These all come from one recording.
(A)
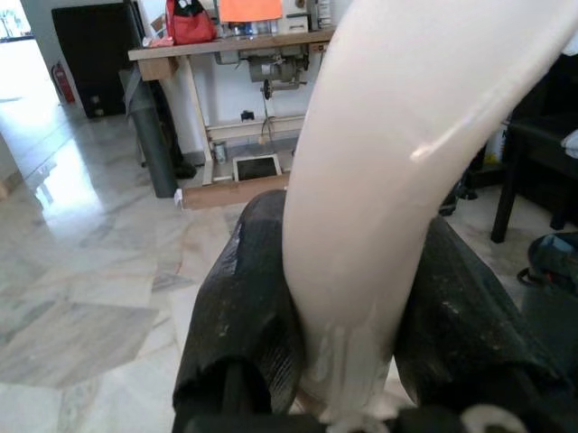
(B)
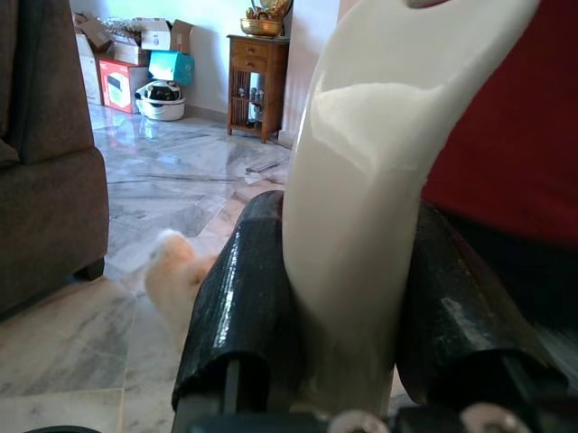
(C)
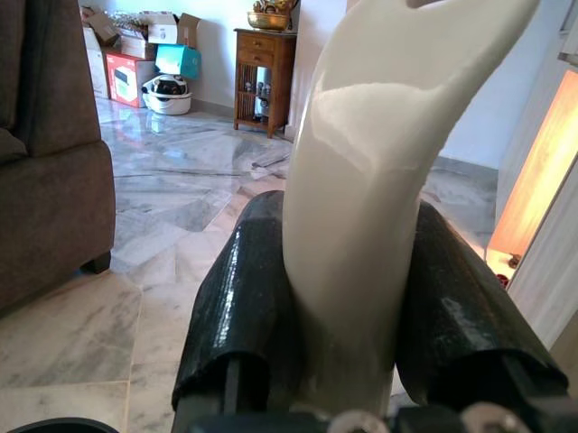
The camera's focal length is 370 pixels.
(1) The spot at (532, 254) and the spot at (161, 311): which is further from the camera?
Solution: the spot at (161, 311)
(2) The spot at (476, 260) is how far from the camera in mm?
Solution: about 67 mm
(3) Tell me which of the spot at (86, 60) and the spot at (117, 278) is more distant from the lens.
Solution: the spot at (117, 278)
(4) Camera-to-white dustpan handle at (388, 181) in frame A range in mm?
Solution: about 75 mm
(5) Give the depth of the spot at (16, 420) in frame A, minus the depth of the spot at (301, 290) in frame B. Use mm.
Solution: 853 mm
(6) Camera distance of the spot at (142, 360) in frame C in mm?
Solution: about 943 mm
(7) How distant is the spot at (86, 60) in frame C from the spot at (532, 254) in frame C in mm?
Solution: about 1190 mm
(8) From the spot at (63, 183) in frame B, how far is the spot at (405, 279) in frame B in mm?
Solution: about 1053 mm
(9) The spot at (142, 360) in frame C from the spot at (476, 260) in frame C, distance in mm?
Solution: about 1039 mm
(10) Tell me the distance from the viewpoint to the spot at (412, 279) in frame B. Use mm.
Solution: about 62 mm
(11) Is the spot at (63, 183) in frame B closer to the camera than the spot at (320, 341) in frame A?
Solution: no
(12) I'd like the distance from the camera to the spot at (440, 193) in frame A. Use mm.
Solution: about 81 mm
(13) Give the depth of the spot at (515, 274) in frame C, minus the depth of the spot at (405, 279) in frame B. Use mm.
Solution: 892 mm
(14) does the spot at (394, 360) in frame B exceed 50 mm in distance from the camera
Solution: yes
